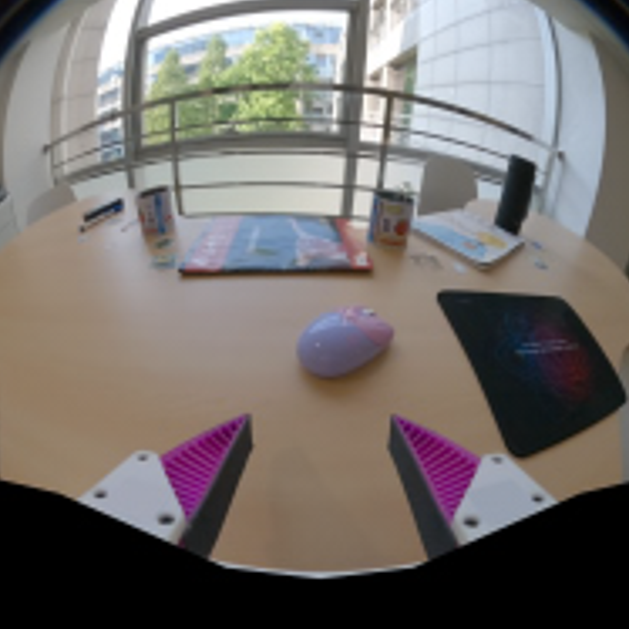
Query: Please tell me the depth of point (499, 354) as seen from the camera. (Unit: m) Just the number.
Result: 0.288
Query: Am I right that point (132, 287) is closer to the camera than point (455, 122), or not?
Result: yes
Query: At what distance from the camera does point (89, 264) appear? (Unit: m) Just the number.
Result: 0.417
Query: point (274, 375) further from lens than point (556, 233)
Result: no
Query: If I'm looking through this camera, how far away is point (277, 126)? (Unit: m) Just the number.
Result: 1.516
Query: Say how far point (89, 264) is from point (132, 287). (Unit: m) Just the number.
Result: 0.176
